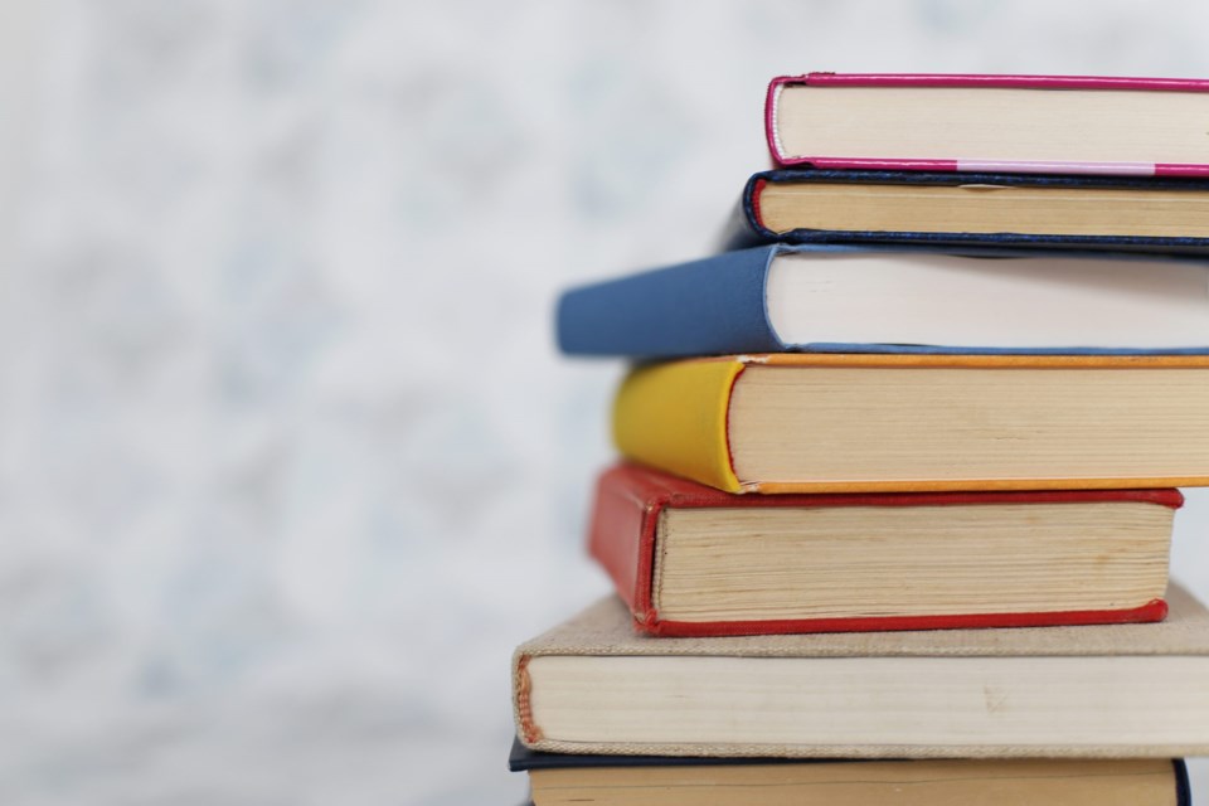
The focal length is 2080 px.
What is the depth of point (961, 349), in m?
0.500
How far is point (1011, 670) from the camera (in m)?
0.497
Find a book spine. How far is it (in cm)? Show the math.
Location: (673, 310)
Opposite edges: (557, 328), (763, 297)
Apparent size = sqrt((763 - 557)**2 + (328 - 297)**2) = 208 px
Physical size ~ 5.4 cm
Distance = focal length * physical size / apparent size = 2080 * 5.4 / 208 = 54.0 cm
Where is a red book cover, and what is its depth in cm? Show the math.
Location: (659, 494)
Opposite edges: (588, 539), (1163, 600)
Apparent size = sqrt((1163 - 588)**2 + (600 - 539)**2) = 578 px
Physical size ~ 14.2 cm
Distance = focal length * physical size / apparent size = 2080 * 14.2 / 578 = 51.1 cm
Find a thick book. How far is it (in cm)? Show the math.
Location: (875, 556)
Opposite edges: (593, 556), (1168, 561)
Apparent size = sqrt((1168 - 593)**2 + (561 - 556)**2) = 575 px
Physical size ~ 14.0 cm
Distance = focal length * physical size / apparent size = 2080 * 14.0 / 575 = 50.6 cm
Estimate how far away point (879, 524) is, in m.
0.504
